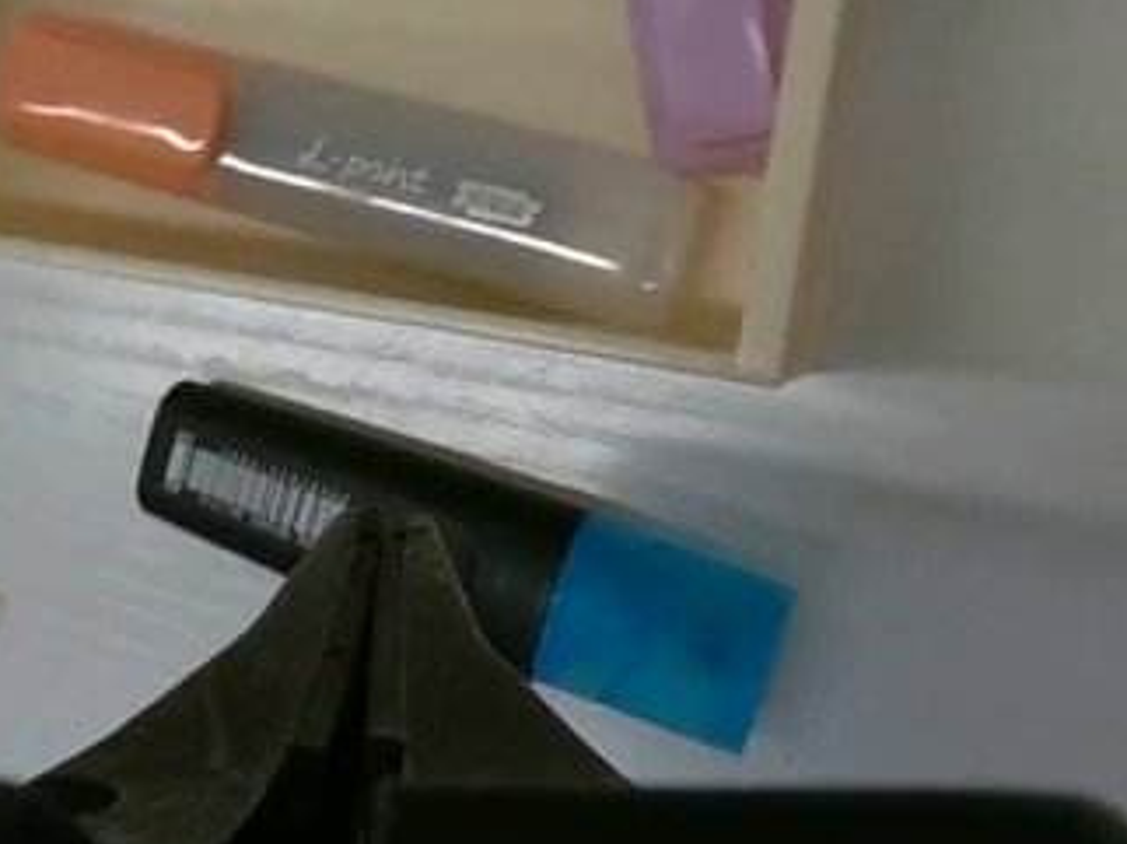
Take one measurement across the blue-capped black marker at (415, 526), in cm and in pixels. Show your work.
True span: about 10.4 cm
Endpoints: (155, 416), (771, 677)
Span in the image = sqrt((771 - 155)^2 + (677 - 416)^2) = 669 px
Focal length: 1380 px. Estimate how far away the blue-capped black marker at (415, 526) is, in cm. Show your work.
Depth = focal length * true span / span in the image = 1380 * 10.4 / 669 = 21.5 cm
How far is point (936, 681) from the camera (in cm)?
19.7
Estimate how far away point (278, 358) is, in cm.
23.0
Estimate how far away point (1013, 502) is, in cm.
19.4
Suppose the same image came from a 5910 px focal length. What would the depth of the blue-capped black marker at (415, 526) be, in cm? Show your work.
Depth = focal length * true span / span in the image = 5910 * 10.4 / 669 = 91.9 cm
